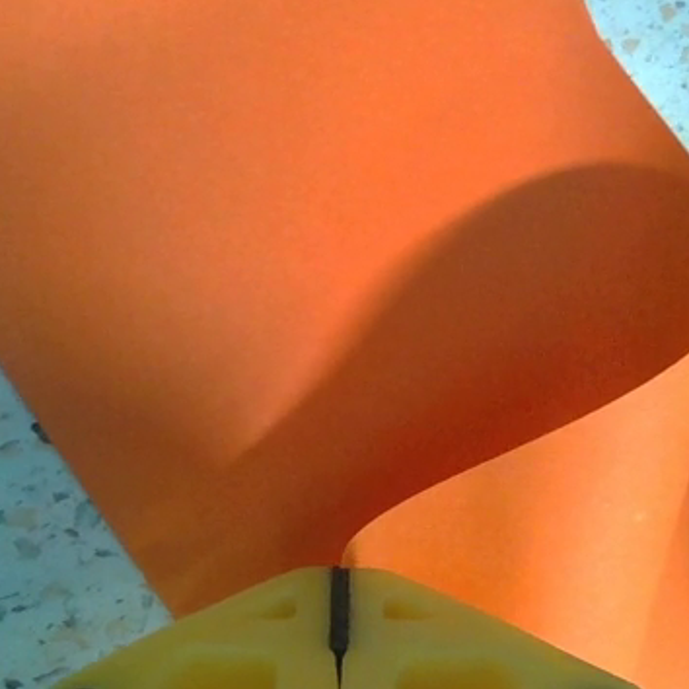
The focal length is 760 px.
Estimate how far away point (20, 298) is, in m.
0.092
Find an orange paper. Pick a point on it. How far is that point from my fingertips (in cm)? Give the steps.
Where the fingertips would meet: at (341, 612), depth ≈ 9.3 cm
Orange paper: at (277, 160), depth ≈ 10.1 cm
Forward = object depth − fingertip depth = 10.1 − 9.3 = 0.8 cm
Right of the fingertips ≈ -0.8 cm
Down from the fingertips ≈ -5.7 cm
Total distance = √(forward² + right² + down²) = √(0.8² + (-0.8)² + (-5.7)²) = 5.8 cm
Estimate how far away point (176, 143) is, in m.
0.096
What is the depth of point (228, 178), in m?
0.098
